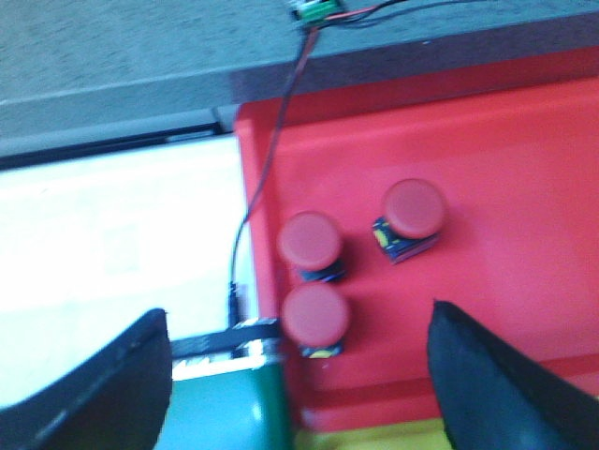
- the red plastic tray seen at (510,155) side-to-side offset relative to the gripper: 16.4 centimeters to the right
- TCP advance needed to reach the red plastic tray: 26.3 centimeters
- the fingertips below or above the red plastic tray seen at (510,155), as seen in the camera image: below
